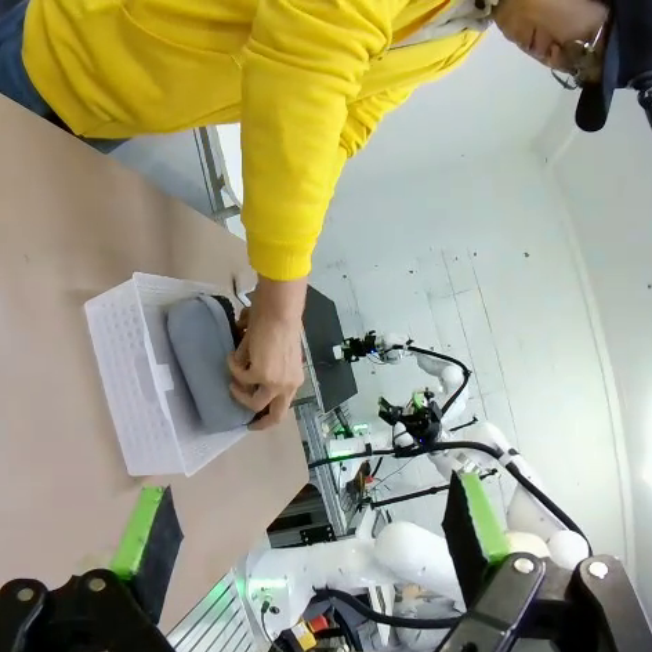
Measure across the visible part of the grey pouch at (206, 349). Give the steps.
Real span ≈ 18.1 cm
Endpoints: (195, 298), (224, 430)
Span in pixels = √((224 − 195)² + (430 − 298)²) = 135 px
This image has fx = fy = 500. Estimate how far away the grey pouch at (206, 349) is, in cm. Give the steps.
Depth = focal length × real span / span in pixels = 500 × 18.1 / 135 = 67.0 cm
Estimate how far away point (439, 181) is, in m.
3.426
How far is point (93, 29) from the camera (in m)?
0.502
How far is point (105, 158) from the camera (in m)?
0.631
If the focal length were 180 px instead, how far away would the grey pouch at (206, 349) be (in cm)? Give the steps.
Depth = focal length × real span / span in pixels = 180 × 18.1 / 135 = 24.1 cm
